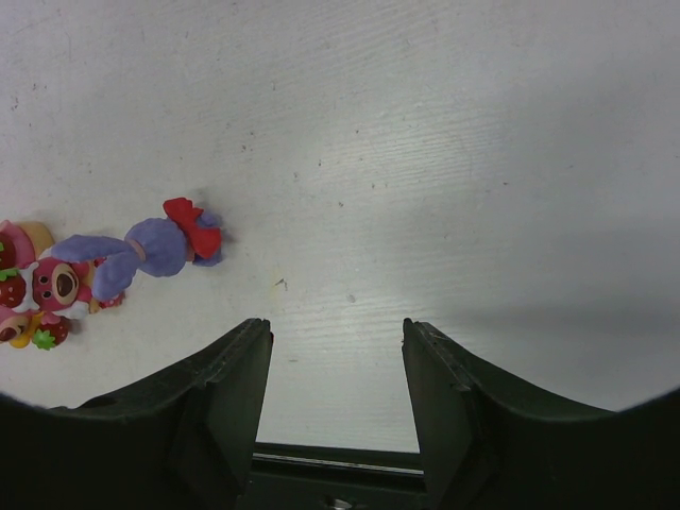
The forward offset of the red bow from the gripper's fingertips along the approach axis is 8.3 centimeters.
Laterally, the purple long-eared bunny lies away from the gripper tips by 9.4 centimeters to the left.
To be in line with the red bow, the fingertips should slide 7.6 centimeters to the left.
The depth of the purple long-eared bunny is 22.6 centimeters.
